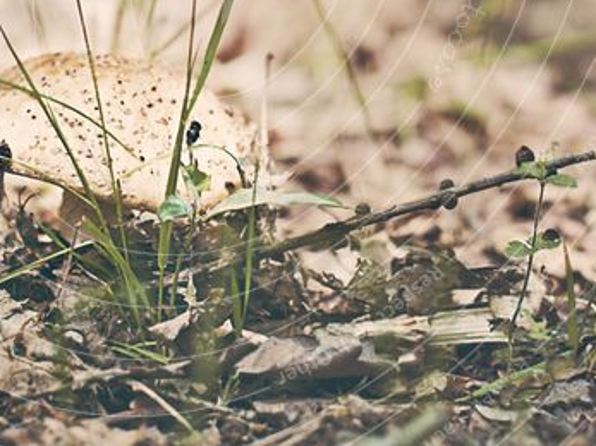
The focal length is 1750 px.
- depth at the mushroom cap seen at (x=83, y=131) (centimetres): 69.4
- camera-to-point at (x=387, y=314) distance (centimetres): 66.4
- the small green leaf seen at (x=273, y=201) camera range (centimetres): 64.7
